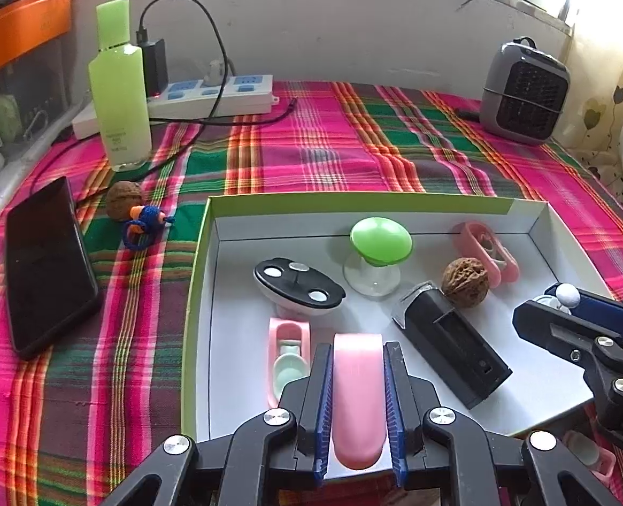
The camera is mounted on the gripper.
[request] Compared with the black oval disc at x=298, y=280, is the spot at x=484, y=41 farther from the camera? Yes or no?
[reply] yes
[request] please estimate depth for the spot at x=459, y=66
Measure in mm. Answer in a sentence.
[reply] The camera sees the spot at x=459, y=66 at a depth of 499 mm.
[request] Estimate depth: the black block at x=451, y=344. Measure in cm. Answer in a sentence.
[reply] The camera sees the black block at x=451, y=344 at a depth of 13.8 cm.
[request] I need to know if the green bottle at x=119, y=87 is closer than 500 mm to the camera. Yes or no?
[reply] yes
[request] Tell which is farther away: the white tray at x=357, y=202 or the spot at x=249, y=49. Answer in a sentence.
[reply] Comparing the spot at x=249, y=49 and the white tray at x=357, y=202, the more distant object is the spot at x=249, y=49.
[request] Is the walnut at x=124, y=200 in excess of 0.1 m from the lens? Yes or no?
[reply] yes
